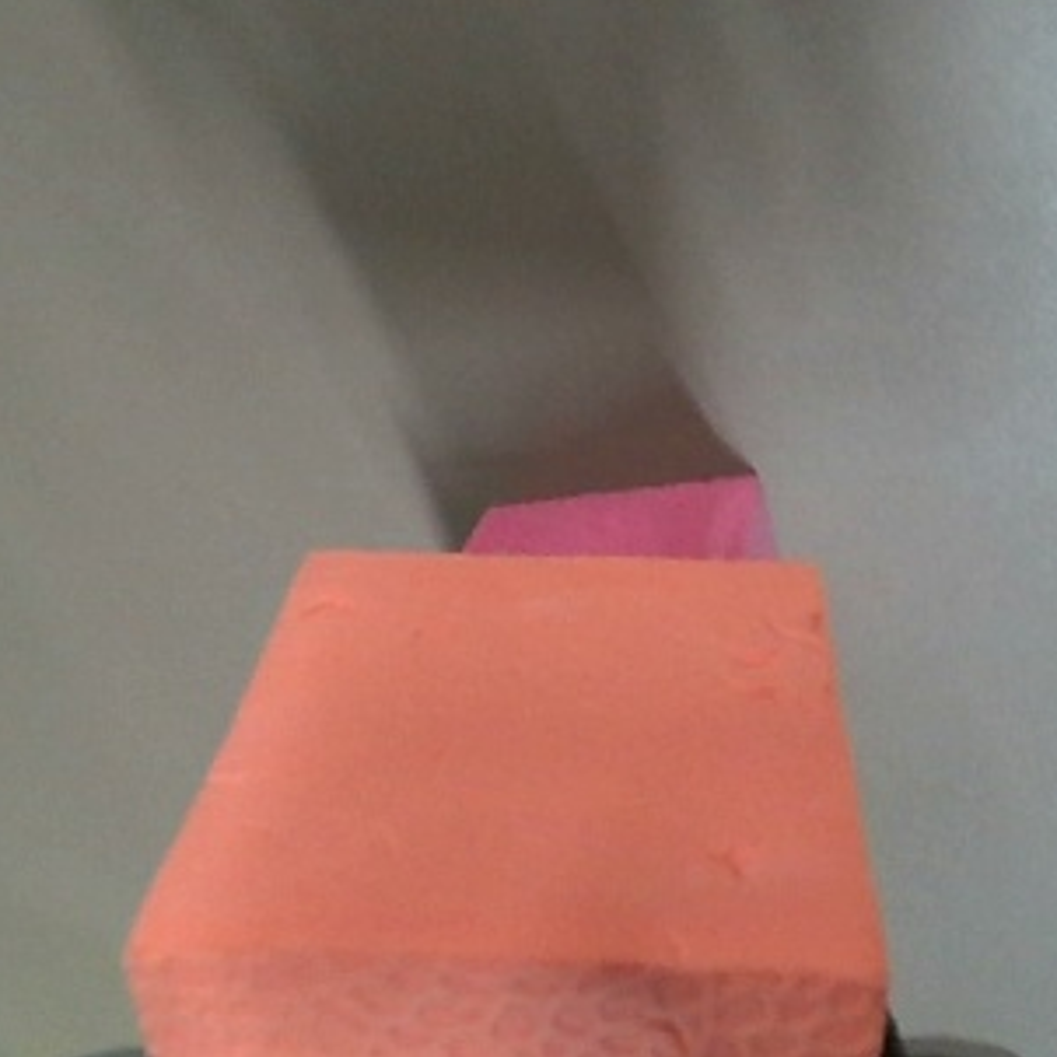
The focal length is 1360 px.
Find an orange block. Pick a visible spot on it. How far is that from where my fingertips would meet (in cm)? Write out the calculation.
Where the fingertips would meet: at (552, 953), depth ~ 16.4 cm
Orange block: at (505, 953), depth ~ 10.0 cm
Ahead = object depth - fingertip depth = 10.0 - 16.4 = -6.4 cm
Right of the fingertips ~ 0.1 cm
Down from the fingertips ~ -2.3 cm
Total distance = sqrt(ahead**2 + right**2 + down**2) = sqrt((-6.4)**2 + 0.1**2 + (-2.3)**2) = 6.8 cm
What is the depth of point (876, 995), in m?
0.10
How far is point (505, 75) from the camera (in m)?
0.24
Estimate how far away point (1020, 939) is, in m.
0.31
